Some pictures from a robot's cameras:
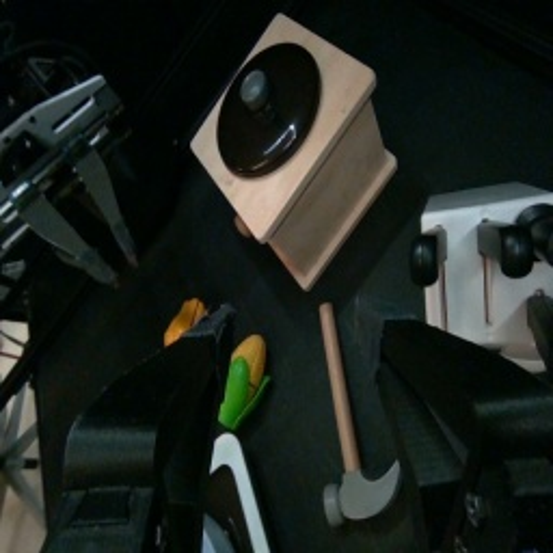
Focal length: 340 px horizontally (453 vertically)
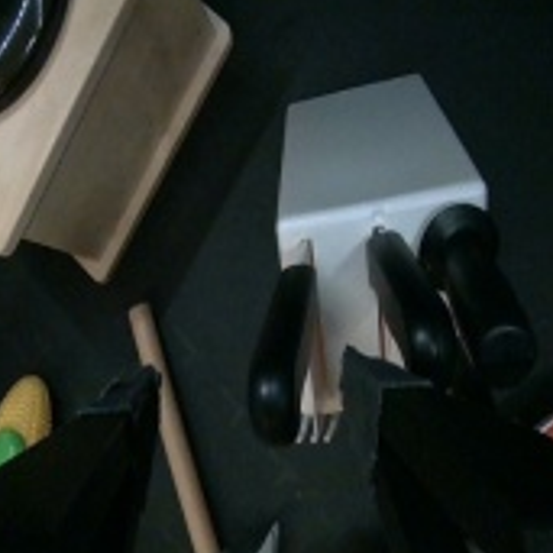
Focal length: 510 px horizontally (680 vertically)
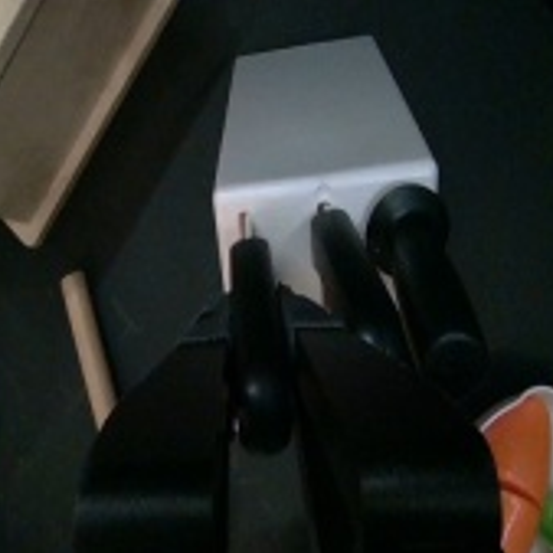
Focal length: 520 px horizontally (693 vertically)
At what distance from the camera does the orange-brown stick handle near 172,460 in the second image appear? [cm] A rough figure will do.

~31 cm

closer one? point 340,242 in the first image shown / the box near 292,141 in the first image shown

the box near 292,141 in the first image shown

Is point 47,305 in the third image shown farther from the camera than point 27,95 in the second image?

yes

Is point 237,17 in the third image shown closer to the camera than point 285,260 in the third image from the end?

yes

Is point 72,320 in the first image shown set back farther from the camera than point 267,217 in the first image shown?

yes

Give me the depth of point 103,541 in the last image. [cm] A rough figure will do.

~7 cm

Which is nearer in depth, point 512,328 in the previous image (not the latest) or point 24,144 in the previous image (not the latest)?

point 512,328 in the previous image (not the latest)

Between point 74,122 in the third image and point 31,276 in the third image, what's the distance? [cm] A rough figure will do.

~8 cm

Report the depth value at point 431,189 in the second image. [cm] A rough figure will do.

~18 cm

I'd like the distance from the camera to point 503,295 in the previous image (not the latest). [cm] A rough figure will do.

~14 cm

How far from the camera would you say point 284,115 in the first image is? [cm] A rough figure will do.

~32 cm

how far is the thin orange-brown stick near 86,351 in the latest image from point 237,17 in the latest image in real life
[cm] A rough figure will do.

~18 cm

